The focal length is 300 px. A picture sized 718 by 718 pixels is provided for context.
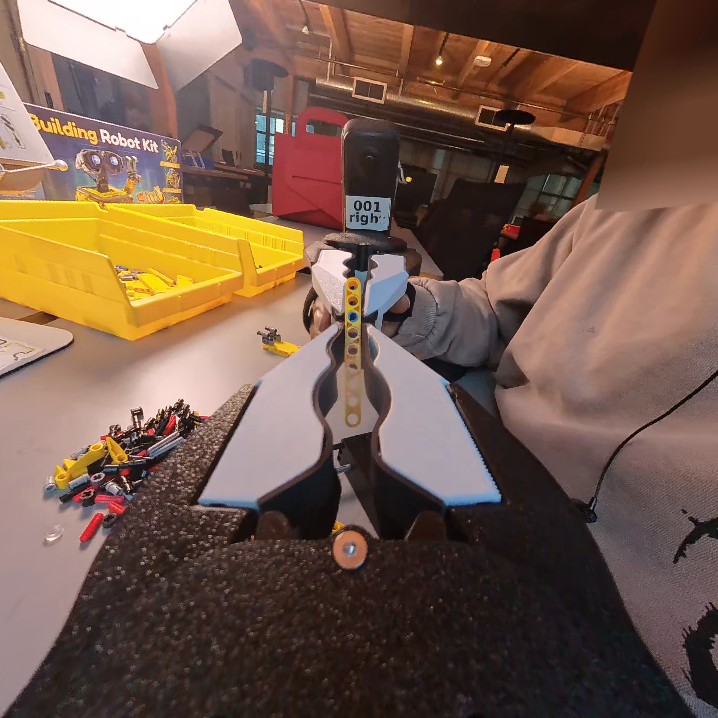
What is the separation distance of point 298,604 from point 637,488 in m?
0.227

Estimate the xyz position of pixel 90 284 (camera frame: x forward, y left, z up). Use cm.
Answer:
(32.7, 29.1, 8.1)

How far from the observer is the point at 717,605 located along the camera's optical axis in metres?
0.143

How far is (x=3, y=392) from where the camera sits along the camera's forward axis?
25.8 cm

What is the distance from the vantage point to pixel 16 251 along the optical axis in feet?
1.082

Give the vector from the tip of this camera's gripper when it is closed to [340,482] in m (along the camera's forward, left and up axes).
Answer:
(0.088, 0.015, -0.113)

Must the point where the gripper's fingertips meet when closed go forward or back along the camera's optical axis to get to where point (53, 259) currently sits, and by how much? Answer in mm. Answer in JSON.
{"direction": "forward", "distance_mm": 170}

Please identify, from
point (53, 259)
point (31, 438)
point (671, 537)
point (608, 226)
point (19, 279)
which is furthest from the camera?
point (19, 279)

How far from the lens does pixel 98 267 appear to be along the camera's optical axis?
1.019 feet

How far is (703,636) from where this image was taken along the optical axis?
0.143 m

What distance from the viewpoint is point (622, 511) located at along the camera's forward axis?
0.186 meters

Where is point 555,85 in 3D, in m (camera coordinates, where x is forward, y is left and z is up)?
(4.883, -3.179, 4.434)

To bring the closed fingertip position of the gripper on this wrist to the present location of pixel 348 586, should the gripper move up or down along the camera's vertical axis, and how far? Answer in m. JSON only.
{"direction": "down", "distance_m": 0.051}

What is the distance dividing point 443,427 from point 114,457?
24.0 centimetres

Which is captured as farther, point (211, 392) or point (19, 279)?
point (19, 279)

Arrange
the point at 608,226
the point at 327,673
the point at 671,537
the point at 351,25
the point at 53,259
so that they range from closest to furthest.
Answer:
the point at 327,673, the point at 671,537, the point at 608,226, the point at 53,259, the point at 351,25

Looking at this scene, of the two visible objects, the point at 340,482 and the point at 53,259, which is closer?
the point at 340,482

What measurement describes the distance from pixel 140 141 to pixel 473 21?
403.6cm

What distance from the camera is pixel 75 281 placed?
331 millimetres

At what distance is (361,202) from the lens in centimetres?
26.1

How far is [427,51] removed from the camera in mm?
4921

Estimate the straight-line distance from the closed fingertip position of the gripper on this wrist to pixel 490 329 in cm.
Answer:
32.1

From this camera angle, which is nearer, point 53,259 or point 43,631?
point 43,631

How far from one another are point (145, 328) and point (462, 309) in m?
0.399

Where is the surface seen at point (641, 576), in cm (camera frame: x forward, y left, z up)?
(17.0, -16.0, -12.3)

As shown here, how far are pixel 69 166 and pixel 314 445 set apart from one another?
68.4 cm

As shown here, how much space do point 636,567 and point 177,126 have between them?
910 millimetres
